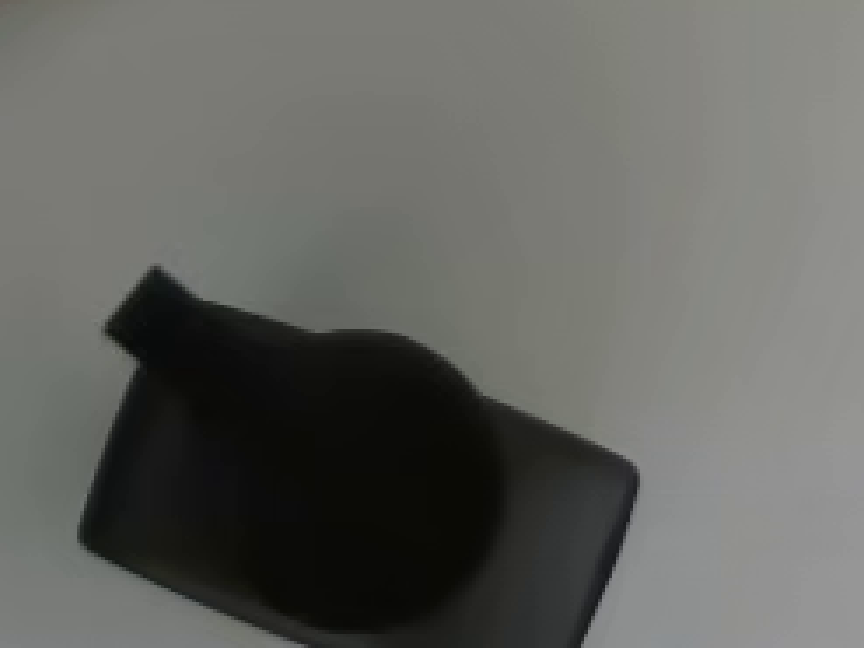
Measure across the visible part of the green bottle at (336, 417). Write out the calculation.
Real size ≈ 2.5 cm
Edges: (231, 477), (441, 358)
Size in pixels = √((441 − 231)² + (477 − 358)²) = 241 px
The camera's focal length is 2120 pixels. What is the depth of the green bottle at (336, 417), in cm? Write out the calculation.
Distance from the camera = focal length × real size ÷ size in pixels = 2120 × 2.5 ÷ 241 = 22.0 cm
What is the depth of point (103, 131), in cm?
33.7
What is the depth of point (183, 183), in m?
0.337
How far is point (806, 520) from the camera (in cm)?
33.2
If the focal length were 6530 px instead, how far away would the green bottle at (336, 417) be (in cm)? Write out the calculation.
Distance from the camera = focal length × real size ÷ size in pixels = 6530 × 2.5 ÷ 241 = 67.7 cm
